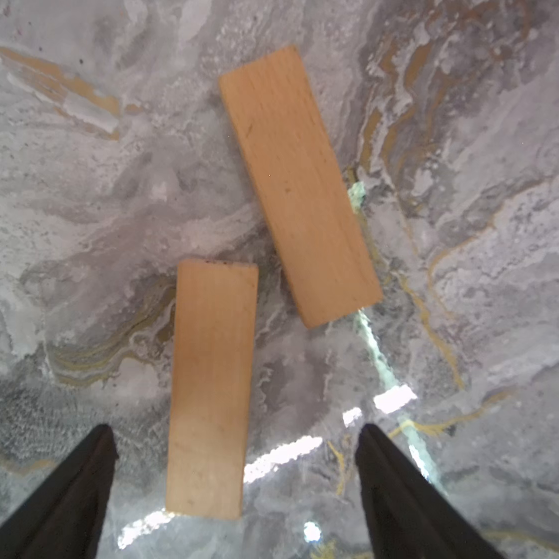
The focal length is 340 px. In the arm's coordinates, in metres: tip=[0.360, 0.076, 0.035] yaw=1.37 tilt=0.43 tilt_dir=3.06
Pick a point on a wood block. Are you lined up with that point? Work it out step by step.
Wood block: pixel (266, 90)
Going straight down, the gripper lands at: (234, 428)
Gap right in the picture: about 0.008 m
Gap up in the picture: about 0.095 m
Picture right, in the arm's axes = (cos(yaw), sin(yaw)) = (cos(1.37), sin(1.37)) = (0.199, 0.980)
Picture up, in the arm's axes = (-sin(yaw), cos(yaw)) = (-0.980, 0.199)
Move = gap right * picture right + gap up * picture up = 0.008 * (0.199, 0.980) + 0.095 * (-0.980, 0.199) = (-0.092, 0.027) m
Goal = tip + move = (0.360, 0.076) + (-0.092, 0.027) = (0.268, 0.103) m
Length of the move = sqrt((-0.092)^2 + 0.027^2) = 0.096 m
Lined up (within 0.02 m)? 0.096 >= 0.02, so no
